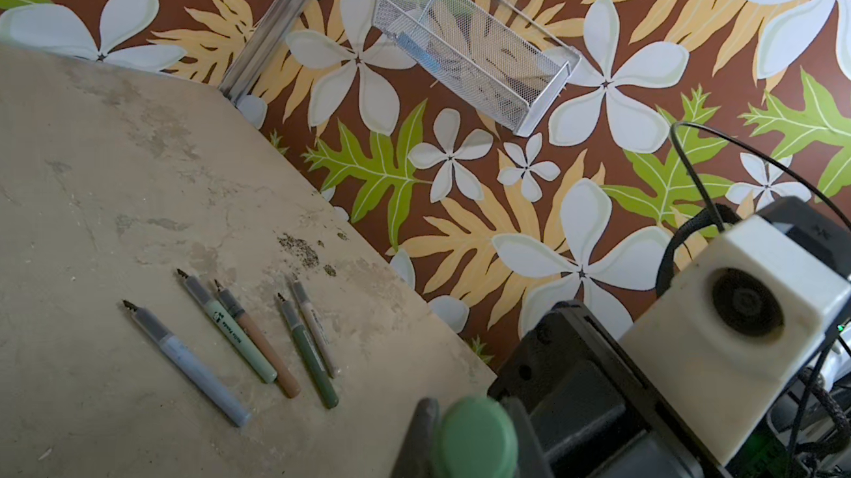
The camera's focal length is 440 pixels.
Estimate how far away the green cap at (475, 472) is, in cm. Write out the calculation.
True size ≈ 1.2 cm
Edge pixels: (432, 467), (513, 477)
Size in the image = √((513 − 432)² + (477 − 467)²) = 82 px
Distance from the camera = focal length × true size ÷ size in the image = 440 × 1.2 ÷ 82 = 6.4 cm
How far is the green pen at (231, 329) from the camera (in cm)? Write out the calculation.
True size ≈ 12.1 cm
Edge pixels: (180, 269), (274, 380)
Size in the image = √((274 − 180)² + (380 − 269)²) = 145 px
Distance from the camera = focal length × true size ÷ size in the image = 440 × 12.1 ÷ 145 = 36.7 cm
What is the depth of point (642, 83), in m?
0.654
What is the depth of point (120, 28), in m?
0.575
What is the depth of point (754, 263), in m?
0.117
